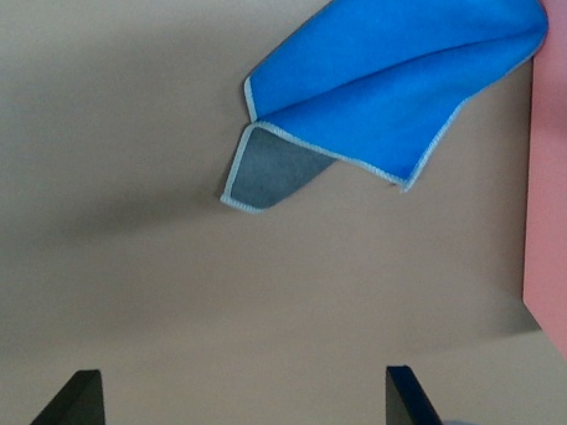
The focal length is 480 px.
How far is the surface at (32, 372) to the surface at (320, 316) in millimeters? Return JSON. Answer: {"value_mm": 290}
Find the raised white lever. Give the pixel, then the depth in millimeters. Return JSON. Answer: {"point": null, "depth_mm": null}
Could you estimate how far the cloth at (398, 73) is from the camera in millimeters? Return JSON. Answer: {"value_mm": 370}
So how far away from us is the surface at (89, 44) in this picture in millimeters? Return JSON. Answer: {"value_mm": 351}
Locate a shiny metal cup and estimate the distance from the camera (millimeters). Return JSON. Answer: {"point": null, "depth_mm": null}
